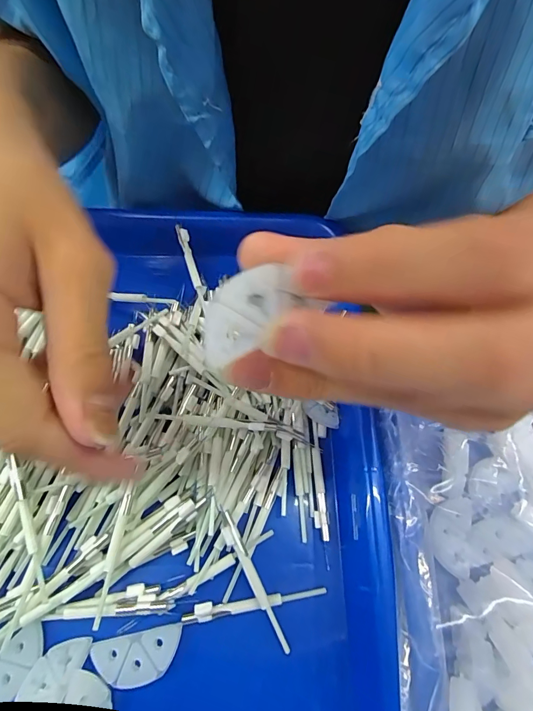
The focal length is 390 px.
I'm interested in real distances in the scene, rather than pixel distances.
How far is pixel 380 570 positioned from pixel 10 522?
17.9 cm

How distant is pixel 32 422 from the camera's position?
0.12 meters

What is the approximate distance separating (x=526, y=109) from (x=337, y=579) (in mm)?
229

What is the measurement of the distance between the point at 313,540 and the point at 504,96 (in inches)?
8.65

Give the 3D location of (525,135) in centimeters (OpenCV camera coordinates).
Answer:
(11.5, -9.7, 17.5)

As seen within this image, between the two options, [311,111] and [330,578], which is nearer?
[330,578]

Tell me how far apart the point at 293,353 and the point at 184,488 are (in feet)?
0.45

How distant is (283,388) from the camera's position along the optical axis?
11.7 centimetres

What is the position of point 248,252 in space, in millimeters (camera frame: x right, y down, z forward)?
(-5, -30, 115)

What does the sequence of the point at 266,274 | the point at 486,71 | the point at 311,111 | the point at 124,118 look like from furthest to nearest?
the point at 311,111 > the point at 124,118 > the point at 486,71 > the point at 266,274

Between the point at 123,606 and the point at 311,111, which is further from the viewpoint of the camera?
the point at 311,111

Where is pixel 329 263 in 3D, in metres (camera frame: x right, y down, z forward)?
(0.015, -0.022, 0.096)

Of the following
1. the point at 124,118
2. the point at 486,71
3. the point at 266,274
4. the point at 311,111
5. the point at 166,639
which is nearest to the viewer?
the point at 266,274

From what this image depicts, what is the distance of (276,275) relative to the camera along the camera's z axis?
0.346 ft

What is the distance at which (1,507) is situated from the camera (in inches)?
7.64

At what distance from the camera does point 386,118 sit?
0.16 metres

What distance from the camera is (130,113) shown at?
20.5cm

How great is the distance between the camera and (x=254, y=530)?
20.6 centimetres

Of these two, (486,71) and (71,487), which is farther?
(71,487)

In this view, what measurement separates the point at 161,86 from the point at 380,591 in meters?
0.26

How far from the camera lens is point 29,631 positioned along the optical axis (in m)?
0.18

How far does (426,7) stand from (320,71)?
0.13 metres

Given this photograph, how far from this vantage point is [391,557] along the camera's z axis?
181 millimetres
